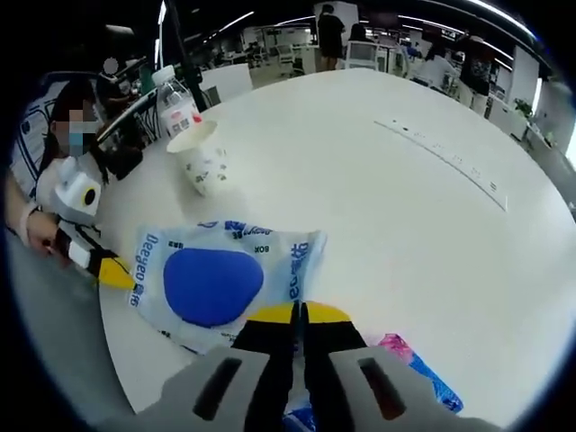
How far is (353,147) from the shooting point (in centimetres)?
26.0

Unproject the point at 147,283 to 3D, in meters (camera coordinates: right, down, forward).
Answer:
(-0.168, 0.071, 0.157)

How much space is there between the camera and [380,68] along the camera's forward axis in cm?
224.5

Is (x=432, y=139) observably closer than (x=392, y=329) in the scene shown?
No

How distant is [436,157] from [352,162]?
0.155 meters

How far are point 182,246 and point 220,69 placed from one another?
202.0 cm

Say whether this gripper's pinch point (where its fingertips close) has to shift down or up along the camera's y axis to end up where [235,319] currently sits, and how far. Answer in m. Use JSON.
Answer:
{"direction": "down", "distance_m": 0.025}

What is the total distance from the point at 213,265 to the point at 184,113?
0.667ft

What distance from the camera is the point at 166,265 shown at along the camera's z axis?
166mm

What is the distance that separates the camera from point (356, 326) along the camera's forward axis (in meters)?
0.128

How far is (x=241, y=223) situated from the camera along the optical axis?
192 mm

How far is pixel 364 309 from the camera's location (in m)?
0.135

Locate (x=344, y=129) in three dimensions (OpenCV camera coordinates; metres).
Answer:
(0.083, -0.156, 0.295)

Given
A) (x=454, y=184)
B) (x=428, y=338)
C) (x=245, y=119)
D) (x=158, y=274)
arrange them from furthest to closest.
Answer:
1. (x=245, y=119)
2. (x=454, y=184)
3. (x=158, y=274)
4. (x=428, y=338)

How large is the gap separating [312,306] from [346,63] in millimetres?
2784

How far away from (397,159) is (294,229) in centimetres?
18.1

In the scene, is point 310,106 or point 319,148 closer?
point 319,148

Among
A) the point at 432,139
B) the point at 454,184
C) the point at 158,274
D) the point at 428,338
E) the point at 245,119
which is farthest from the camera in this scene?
the point at 245,119

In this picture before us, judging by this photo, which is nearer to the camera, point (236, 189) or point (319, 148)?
point (236, 189)

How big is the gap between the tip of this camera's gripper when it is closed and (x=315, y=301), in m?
0.021

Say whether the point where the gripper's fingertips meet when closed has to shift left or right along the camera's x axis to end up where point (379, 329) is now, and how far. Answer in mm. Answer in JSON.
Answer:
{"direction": "right", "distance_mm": 55}

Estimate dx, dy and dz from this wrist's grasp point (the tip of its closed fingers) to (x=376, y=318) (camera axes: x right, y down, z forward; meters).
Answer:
(0.053, 0.024, 0.001)

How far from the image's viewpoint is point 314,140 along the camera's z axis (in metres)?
0.278

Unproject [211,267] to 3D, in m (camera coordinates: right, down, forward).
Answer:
(-0.078, 0.044, 0.160)

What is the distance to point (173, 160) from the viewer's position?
1.034 feet

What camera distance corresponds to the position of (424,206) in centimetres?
18.5

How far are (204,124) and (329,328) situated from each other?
251 mm
